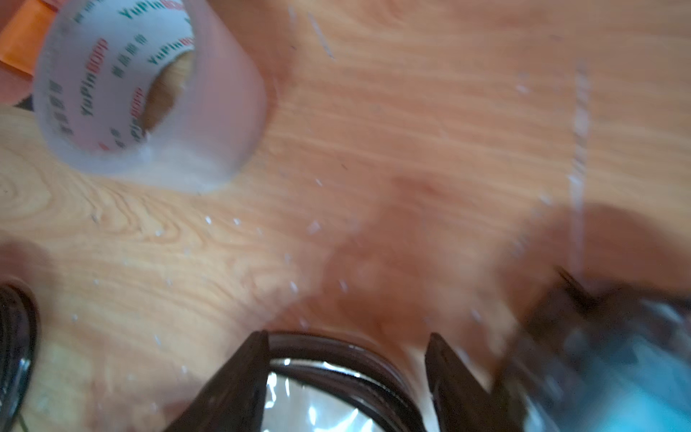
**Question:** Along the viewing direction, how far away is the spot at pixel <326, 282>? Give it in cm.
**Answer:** Roughly 12.7cm

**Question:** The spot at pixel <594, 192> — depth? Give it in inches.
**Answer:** Roughly 4.5in

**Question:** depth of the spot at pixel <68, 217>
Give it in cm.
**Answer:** Roughly 15.5cm

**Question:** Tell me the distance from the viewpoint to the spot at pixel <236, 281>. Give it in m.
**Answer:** Roughly 0.134m

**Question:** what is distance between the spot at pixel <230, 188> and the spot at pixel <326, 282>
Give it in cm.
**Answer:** Roughly 7.6cm

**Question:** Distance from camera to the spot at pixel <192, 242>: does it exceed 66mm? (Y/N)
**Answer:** Y

